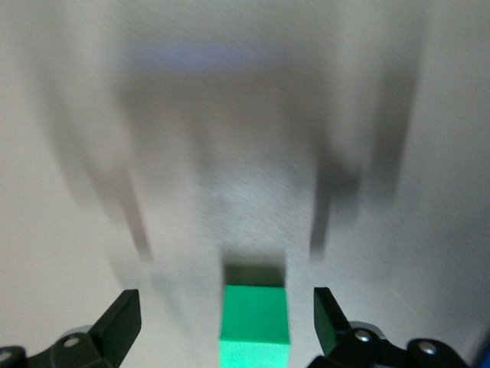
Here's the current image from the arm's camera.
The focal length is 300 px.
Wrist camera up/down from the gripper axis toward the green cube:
Down.
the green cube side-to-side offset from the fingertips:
Right: 1.4cm.
